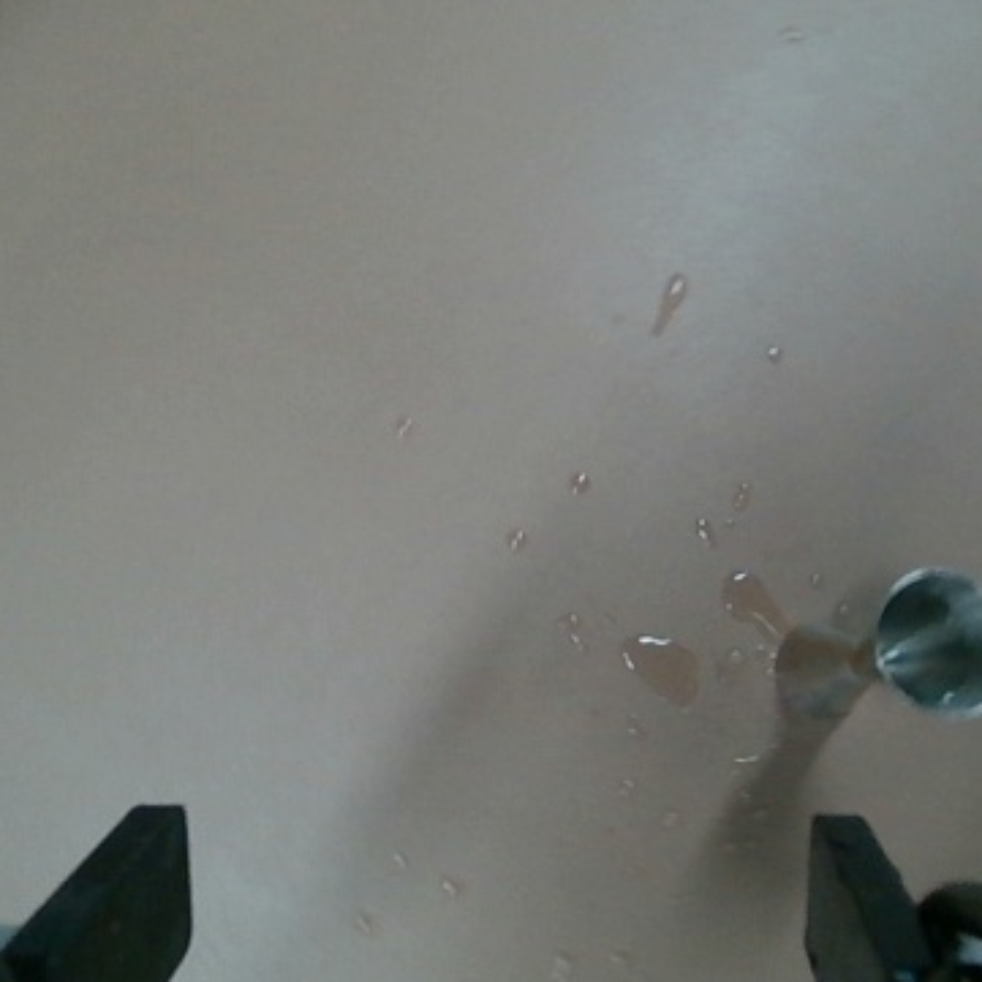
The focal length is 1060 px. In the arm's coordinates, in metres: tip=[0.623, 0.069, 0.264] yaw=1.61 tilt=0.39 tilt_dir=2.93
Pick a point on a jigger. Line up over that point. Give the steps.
Jigger: at (934, 646)
Where the gripper would land: (478, 818)
Offset right in the image ≈ 0.154 m
Offset up in the image ≈ 0.055 m
Image right, in the arm's axes = (cos(yaw), sin(yaw)) = (cos(1.61), sin(1.61)) = (-0.039, 0.999)
Image up, in the arm's axes = (-sin(yaw), cos(yaw)) = (-0.999, -0.039)
Move = offset right * image right + offset up * image up = 0.154 * (-0.039, 0.999) + 0.055 * (-0.999, -0.039) = (-0.061, 0.152) m
Target = tip + move = (0.623, 0.069) + (-0.061, 0.152) = (0.562, 0.221) m
Length of the move = sqrt((-0.061)^2 + 0.152^2) = 0.164 m
Lined up before the move (within 0.02 m)? 0.164 >= 0.02, so no
